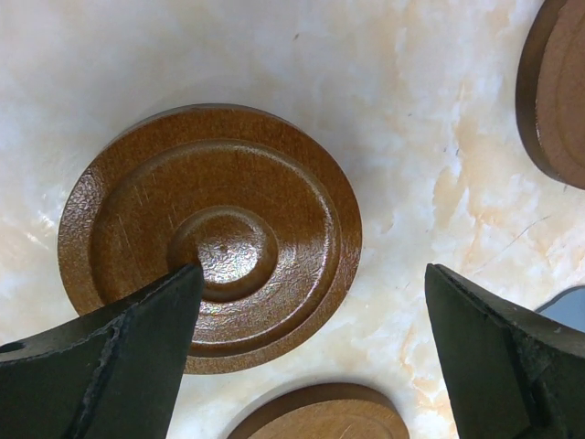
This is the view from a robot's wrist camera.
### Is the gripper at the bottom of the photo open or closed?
The gripper is open.

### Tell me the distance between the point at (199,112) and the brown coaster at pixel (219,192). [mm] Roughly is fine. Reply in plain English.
That's roughly 29 millimetres.

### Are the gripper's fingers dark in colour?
Yes, the gripper's fingers are dark in colour.

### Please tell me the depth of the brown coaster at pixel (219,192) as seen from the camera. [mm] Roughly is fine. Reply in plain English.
Estimated at 143 millimetres.

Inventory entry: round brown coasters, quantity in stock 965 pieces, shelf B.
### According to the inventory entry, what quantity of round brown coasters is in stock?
965 pieces

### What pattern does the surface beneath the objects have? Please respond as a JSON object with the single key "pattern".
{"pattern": "marbled"}

